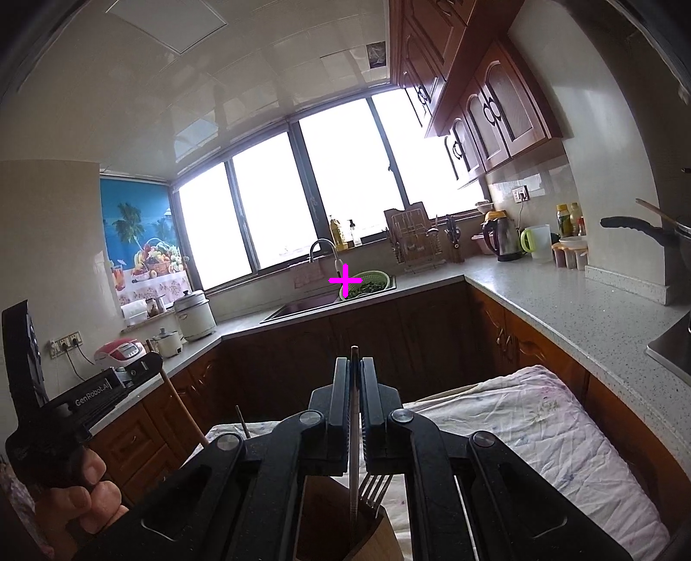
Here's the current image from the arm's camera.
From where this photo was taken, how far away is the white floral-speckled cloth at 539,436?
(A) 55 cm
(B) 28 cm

(B)

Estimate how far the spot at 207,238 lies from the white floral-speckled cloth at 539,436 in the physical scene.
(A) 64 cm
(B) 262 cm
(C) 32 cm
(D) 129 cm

(B)

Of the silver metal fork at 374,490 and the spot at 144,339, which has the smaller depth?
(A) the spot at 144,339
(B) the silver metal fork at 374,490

(B)

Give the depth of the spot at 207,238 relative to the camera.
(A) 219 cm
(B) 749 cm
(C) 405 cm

(A)

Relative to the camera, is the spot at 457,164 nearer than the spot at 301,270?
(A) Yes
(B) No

(A)

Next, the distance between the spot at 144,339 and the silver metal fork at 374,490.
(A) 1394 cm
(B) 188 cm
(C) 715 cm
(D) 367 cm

(B)

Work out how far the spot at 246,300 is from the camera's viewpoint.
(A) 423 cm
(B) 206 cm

(B)

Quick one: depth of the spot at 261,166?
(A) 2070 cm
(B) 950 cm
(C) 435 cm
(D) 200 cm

(D)

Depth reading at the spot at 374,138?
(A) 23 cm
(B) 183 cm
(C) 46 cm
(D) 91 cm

(B)

